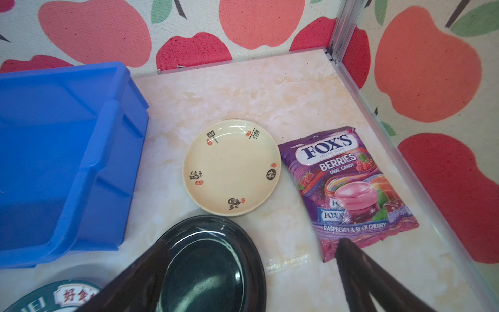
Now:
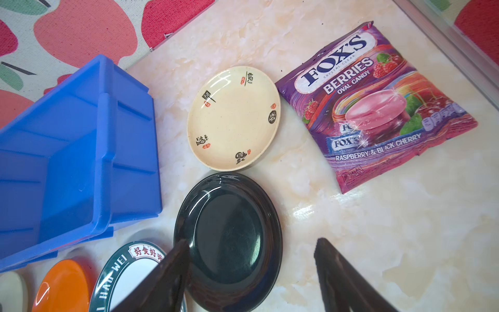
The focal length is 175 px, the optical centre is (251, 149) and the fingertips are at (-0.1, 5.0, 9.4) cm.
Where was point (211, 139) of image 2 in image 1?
[206, 177]
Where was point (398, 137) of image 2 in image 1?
[370, 222]
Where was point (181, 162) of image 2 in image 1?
[164, 191]
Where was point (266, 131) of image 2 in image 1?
[263, 186]
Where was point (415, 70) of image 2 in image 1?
[382, 174]
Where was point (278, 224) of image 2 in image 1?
[263, 283]
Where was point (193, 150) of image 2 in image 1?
[185, 183]
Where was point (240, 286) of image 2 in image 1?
out of view
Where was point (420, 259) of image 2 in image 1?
out of view
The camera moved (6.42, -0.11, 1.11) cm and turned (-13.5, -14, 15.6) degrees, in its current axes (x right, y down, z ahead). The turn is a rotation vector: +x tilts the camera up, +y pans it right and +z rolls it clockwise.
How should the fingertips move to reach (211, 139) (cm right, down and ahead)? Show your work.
In image 1: (206, 177)
Lens distortion: small
With the camera's turn undone = (206, 177) rotated by (13.5, 14, -15.6) degrees = (253, 141)
Shift in x = 253 - 211 = 42 px
Pixels from centre = 253 - 251 = 2 px
Depth = (focal length * move right - pixels from centre * move ahead) / shift = (175 * 6.42 - 2 * 1.11) / 42 = (1123.5 - 2.22) / 42 = 1121.28 / 42 = 26.7 cm
Right of the camera = (x - centre x) * depth / focal length = (211 - 251) * 26.7 / 175 = -6.1 cm
Down from the camera = (y - centre y) * depth / focal length = (139 - 149) * 26.7 / 175 = -1.5 cm
From the fingertips = (right, down, depth) - fingertips = (-6.1, -1.5, 26.7) - (-0.1, 5.0, 9.4) = (-6.0, -6.5, 17.3) cm
If I closed now, would that point be between the fingertips? no
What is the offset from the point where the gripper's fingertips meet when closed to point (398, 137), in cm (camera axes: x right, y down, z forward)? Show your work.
In image 1: (370, 222)
Lens distortion: small
With the camera's turn undone = (370, 222) rotated by (13.5, 14, -15.6) degrees = (451, 143)
Shift in x = 451 - 398 = 53 px
Pixels from centre = 451 - 251 = 200 px
Depth = (focal length * move right - pixels from centre * move ahead) / shift = (175 * 6.42 - 200 * 1.11) / 53 = (1123.5 - 222) / 53 = 901.5 / 53 = 17.0 cm
Right of the camera ~ 14.2 cm
Down from the camera ~ -1.0 cm
From the fingertips = (right, down, depth) - fingertips = (14.2, -1.0, 17.0) - (-0.1, 5.0, 9.4) = (14.3, -6.0, 7.6) cm
If I closed now, would that point be between the fingertips? no
